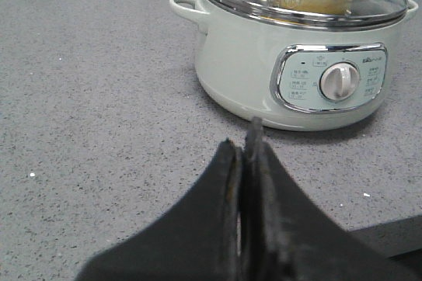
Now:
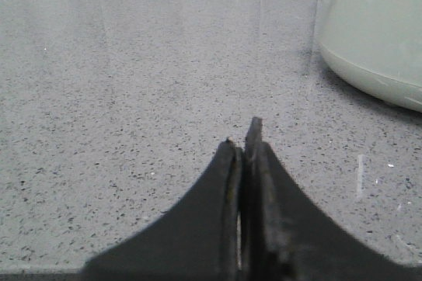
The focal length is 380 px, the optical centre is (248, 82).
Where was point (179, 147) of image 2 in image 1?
[82, 185]
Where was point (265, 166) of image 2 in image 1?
on the gripper
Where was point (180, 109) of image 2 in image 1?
[79, 146]
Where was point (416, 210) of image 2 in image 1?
hidden
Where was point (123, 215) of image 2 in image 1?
[43, 253]
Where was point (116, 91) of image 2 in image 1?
[16, 133]
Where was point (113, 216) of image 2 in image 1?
[35, 255]
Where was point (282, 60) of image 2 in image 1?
[168, 81]
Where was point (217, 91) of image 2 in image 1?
[111, 123]
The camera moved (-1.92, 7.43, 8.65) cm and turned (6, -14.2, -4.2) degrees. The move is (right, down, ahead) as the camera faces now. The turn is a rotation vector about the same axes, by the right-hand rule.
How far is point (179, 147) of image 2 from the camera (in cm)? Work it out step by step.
Same point in image 1: (82, 185)
Lens distortion: small
Without the rotation = (82, 185) rotated by (-6, 14.2, 4.2) degrees = (174, 211)
Disparity in y = 211 - 147 = 64 px
Pixels from centre = 211 - 82 = 129 px
Depth = (focal length × move down - pixels from centre × move ahead) / disparity = (380 × 7.43 - 129 × 8.65) / 64 = (2823.4 - 1115.85) / 64 = 1707.55 / 64 = 26.7 cm
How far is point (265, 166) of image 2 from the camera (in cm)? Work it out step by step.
Same point in image 1: it moves with the camera, so can't triangulate
Estimated depth ≈ 10.2 cm
